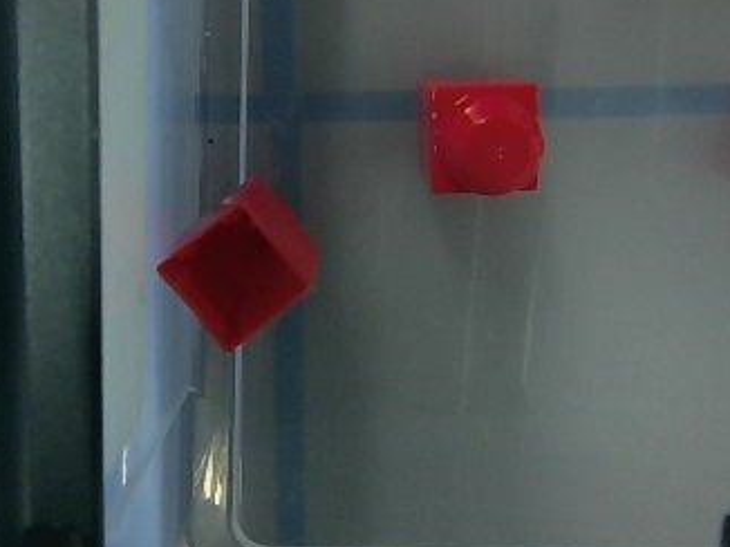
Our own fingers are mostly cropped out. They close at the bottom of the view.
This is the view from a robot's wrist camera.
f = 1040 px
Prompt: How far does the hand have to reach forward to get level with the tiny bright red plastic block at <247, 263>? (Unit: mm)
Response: ~131 mm

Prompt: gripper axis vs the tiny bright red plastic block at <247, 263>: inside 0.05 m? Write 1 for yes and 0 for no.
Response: 1

